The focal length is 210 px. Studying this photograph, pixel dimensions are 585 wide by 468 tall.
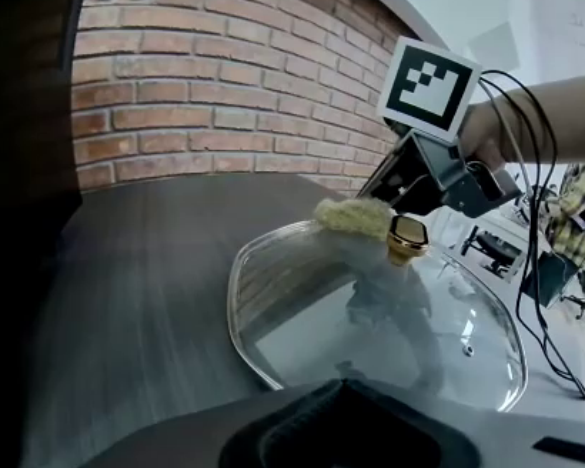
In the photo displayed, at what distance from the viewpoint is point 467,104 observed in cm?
11.4

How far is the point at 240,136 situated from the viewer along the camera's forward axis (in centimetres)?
60.4

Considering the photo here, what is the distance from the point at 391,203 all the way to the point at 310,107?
0.594 m

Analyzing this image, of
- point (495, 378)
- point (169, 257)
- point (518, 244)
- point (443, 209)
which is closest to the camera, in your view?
point (495, 378)

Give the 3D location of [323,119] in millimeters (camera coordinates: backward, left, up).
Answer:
(-710, -91, 395)

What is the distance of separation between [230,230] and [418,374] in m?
0.274

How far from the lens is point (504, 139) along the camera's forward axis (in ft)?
0.424

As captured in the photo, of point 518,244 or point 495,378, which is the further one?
point 518,244

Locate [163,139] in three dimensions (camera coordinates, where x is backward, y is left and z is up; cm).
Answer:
(-50.6, 32.1, 23.7)

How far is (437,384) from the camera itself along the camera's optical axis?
102 millimetres

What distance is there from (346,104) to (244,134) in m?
0.385

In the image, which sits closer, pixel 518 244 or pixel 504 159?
pixel 504 159

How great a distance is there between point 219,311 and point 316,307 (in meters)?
0.080

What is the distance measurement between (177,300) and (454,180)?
10.06 inches

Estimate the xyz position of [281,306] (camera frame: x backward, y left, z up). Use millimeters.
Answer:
(-174, 10, -59)

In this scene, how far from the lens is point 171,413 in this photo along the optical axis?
0.093 m

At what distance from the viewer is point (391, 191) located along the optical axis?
20.5 cm

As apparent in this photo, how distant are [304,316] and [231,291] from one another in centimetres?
6.7

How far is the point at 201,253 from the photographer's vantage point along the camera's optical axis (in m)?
0.244

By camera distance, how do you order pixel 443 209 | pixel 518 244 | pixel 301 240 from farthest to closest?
pixel 443 209
pixel 518 244
pixel 301 240

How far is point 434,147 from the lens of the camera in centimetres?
14.5

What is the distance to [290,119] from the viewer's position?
65.4 centimetres

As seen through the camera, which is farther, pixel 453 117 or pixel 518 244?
pixel 518 244
